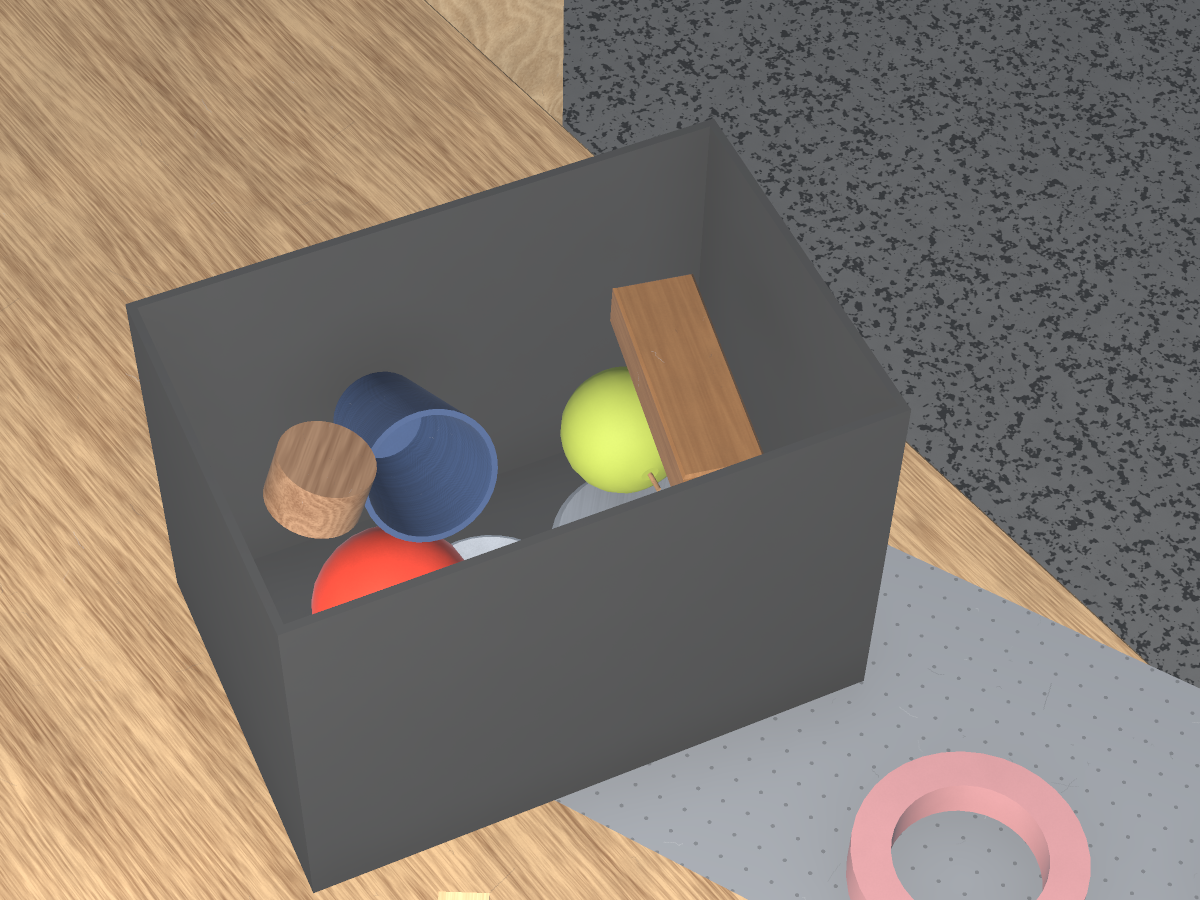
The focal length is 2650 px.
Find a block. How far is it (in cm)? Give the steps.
Position in the image: (682, 378)
Opposite edges: (636, 390), (725, 357)
Span in pixels = √((725 - 636)² + (390 - 357)²) = 95 px
True span ≈ 4.5 cm
Distance = focal length × true span / span in pixels = 2650 × 4.5 / 95 = 125.5 cm
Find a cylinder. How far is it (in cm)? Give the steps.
Position in the image: (319, 479)
Opposite edges: (301, 534), (338, 425)
Span in pixels = √((338 - 301)² + (534 - 425)²) = 115 px
True span ≈ 5.4 cm
Distance = focal length × true span / span in pixels = 2650 × 5.4 / 115 = 124.4 cm
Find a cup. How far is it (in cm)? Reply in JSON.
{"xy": [419, 457], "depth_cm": 131.8}
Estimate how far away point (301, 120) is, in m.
1.596
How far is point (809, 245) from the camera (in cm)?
247.4
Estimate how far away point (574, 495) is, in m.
1.326
